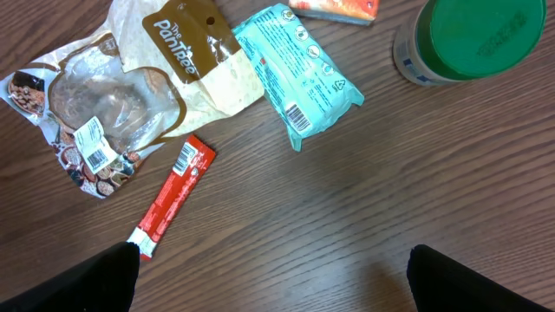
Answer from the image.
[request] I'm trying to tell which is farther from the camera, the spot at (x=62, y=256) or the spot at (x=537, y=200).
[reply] the spot at (x=62, y=256)
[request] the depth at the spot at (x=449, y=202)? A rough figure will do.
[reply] 27 centimetres
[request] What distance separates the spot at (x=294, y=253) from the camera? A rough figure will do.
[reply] 30 centimetres
